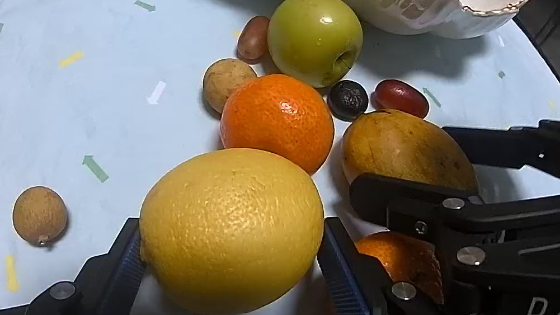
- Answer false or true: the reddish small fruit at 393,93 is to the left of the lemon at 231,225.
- false
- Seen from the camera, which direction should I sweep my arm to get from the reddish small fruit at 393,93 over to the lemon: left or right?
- left
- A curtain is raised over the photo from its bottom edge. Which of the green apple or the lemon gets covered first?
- the lemon
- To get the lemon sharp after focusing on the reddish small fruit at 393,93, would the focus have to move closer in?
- yes
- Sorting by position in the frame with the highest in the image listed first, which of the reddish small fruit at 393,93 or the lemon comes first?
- the reddish small fruit
